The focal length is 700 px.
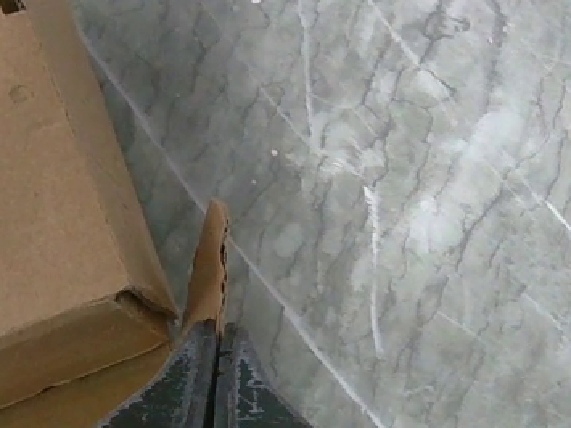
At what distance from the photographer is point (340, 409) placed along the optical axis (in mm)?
182

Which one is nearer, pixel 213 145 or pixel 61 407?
pixel 61 407

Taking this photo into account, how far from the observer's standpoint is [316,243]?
19.2 cm

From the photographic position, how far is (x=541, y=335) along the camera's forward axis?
188mm

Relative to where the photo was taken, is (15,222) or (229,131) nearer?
(15,222)

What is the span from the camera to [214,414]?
9.2 centimetres

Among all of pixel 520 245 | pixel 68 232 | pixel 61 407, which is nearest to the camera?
pixel 68 232

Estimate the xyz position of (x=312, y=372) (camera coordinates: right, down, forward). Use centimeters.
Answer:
(0.7, 4.2, 18.4)

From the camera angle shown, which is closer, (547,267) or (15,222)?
(15,222)

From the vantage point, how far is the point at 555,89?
8.06 inches

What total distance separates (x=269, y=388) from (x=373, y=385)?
87 mm

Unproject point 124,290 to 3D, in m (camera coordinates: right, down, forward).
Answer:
(-0.030, 0.014, 0.127)

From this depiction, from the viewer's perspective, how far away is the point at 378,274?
19.1cm

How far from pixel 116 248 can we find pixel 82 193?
0.01m

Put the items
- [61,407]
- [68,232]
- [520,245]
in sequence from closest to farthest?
[68,232], [61,407], [520,245]

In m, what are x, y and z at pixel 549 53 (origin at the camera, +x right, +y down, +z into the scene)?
(0.076, -0.046, 0.207)

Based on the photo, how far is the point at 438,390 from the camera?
18.4 centimetres

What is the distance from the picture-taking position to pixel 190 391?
0.328ft

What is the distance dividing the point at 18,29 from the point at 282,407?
3.55 inches

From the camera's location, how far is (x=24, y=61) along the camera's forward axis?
13.3 centimetres

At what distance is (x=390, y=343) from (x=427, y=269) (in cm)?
2.3

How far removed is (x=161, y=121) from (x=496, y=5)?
0.10m

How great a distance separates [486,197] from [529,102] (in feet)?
0.10
